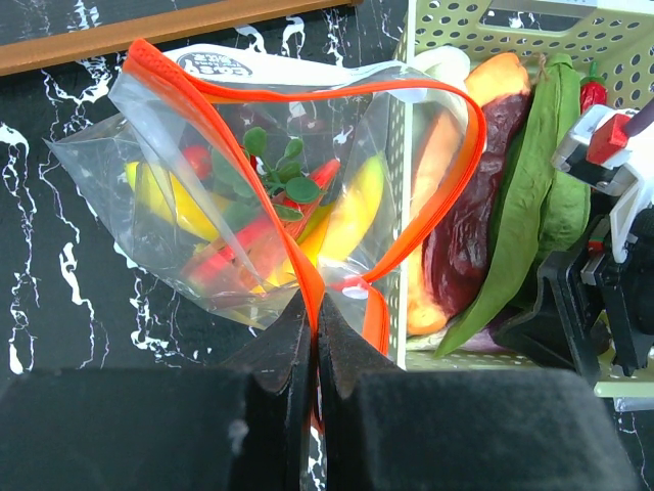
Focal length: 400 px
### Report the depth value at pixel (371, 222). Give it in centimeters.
27.2 centimeters

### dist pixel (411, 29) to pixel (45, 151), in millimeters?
312 millimeters

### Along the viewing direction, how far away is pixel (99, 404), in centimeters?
3.1 centimeters

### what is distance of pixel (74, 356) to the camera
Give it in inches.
13.0 inches

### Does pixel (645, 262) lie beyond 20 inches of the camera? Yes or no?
no

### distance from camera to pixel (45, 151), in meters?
0.336 meters

